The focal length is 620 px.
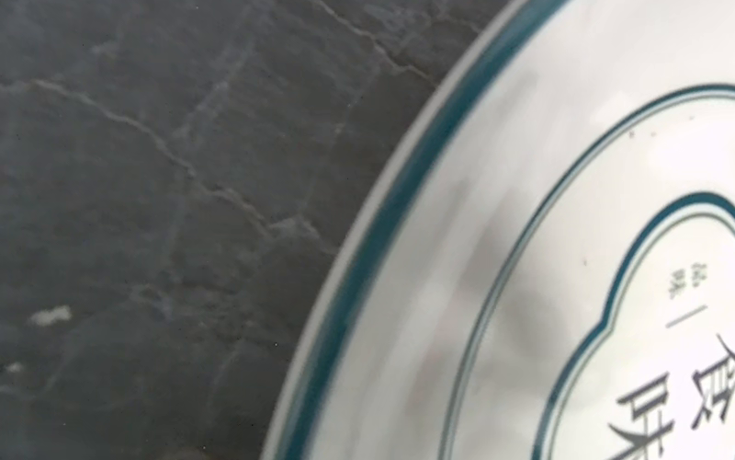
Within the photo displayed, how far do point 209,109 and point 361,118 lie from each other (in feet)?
0.079

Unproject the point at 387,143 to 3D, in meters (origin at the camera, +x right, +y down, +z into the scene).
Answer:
(0.004, -0.014, 0.107)

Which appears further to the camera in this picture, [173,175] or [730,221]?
[730,221]

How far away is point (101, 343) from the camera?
98 mm

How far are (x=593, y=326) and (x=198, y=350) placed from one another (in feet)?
0.225

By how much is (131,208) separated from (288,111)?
0.085ft

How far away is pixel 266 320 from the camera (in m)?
0.107

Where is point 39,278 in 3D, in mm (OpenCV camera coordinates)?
(-43, 6, 93)

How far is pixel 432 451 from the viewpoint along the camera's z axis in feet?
0.318

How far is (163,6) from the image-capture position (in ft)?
0.297

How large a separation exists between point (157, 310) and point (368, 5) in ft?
0.181

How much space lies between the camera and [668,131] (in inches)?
4.13

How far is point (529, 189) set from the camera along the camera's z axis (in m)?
0.094

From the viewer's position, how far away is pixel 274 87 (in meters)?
0.098

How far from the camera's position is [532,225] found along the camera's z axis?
9.7 centimetres

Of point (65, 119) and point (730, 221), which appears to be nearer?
point (65, 119)

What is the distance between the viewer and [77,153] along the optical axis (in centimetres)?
9.1

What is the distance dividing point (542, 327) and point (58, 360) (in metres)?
0.074

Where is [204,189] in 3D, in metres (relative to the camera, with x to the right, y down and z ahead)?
(-0.024, -0.006, 0.098)

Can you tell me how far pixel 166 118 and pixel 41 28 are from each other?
0.018 metres
